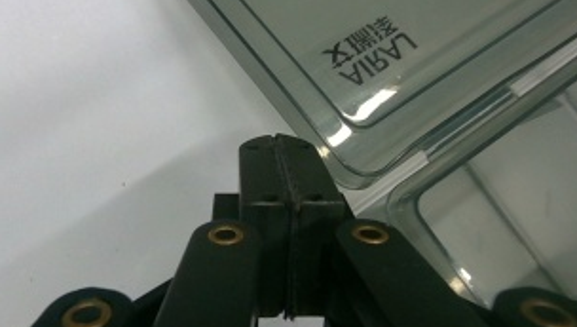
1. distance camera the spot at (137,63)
12.9 cm
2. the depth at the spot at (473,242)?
13.8 cm
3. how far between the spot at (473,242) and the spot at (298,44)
8.4 cm
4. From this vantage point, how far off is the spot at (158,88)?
12.9 cm
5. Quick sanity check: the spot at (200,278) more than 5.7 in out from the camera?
nope
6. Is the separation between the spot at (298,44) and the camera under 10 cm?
nope
